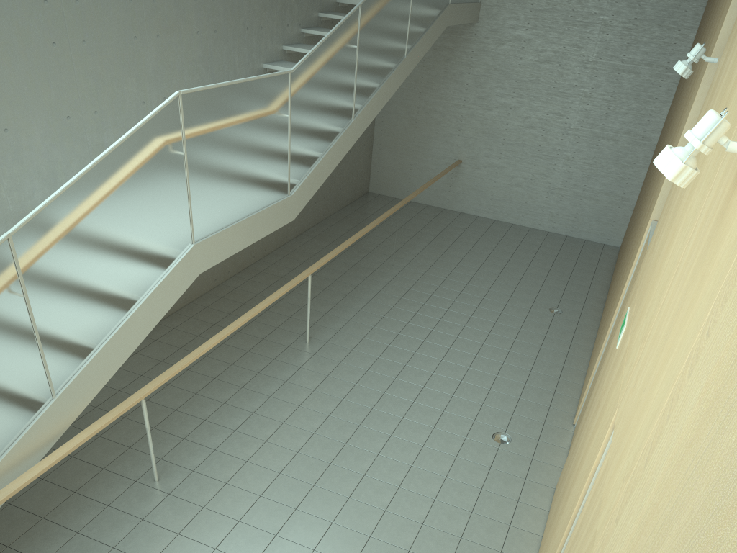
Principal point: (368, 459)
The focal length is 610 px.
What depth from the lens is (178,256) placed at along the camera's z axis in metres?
4.54

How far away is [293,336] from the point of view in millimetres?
7053

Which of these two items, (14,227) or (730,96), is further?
(14,227)

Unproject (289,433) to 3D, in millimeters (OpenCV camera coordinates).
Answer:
(-728, -245, 5647)

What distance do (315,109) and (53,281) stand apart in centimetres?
340

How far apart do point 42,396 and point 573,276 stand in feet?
25.9

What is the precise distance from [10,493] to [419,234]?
8.16 m

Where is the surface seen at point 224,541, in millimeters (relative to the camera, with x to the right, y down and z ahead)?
(-1072, 608, 4564)

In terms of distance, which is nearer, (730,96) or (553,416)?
(730,96)

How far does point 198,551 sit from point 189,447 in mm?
1227

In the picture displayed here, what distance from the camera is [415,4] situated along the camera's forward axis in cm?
712

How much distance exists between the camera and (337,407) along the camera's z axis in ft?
19.8

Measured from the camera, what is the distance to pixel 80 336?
153 inches

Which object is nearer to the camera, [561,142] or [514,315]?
[514,315]

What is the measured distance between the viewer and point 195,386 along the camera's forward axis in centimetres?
609

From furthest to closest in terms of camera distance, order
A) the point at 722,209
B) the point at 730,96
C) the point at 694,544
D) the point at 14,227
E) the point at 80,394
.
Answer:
the point at 80,394 → the point at 14,227 → the point at 730,96 → the point at 722,209 → the point at 694,544

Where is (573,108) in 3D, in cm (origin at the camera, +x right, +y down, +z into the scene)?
(324, -553, 963)

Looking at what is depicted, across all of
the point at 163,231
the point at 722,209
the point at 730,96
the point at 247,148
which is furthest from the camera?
the point at 247,148

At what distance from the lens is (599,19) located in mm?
8899

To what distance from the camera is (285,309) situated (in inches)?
298

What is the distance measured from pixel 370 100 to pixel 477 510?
15.7 ft

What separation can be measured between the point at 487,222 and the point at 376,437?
6.84 meters

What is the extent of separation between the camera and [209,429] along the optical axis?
558cm
